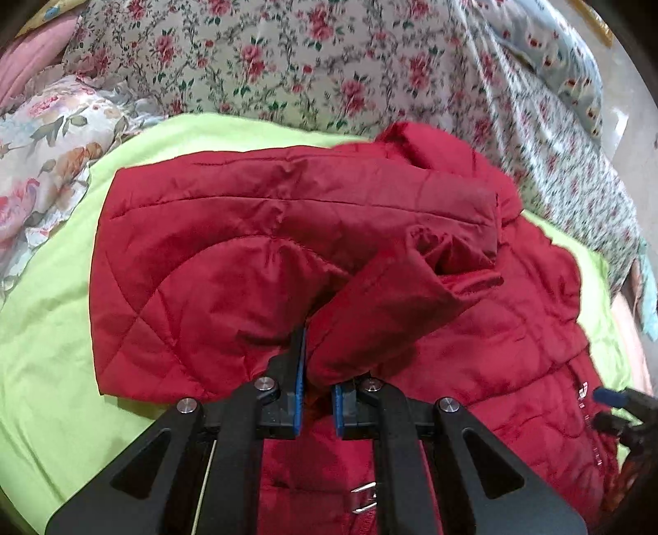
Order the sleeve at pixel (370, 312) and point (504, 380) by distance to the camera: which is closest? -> That's the sleeve at pixel (370, 312).
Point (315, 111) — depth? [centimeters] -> Point (315, 111) sits about 29.9 cm away.
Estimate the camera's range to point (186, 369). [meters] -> Roughly 0.107 m from the viewpoint.
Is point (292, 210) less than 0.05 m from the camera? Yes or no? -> no
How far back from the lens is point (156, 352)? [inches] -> Estimated at 4.1 in.
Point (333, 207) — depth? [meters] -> 0.106 m, roughly.
